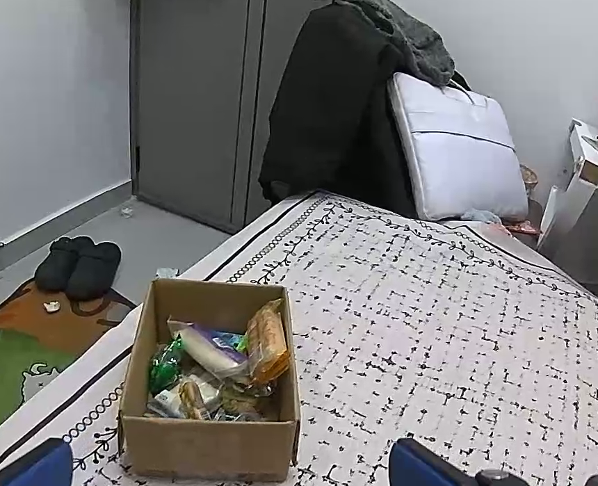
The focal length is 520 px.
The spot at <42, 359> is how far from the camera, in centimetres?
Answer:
110.6
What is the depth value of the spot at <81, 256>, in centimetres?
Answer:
139.7
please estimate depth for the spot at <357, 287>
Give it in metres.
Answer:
0.739
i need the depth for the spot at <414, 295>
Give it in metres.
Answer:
0.738
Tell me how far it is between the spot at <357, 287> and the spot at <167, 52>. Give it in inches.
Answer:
48.1
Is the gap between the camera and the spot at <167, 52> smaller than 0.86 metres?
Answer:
No
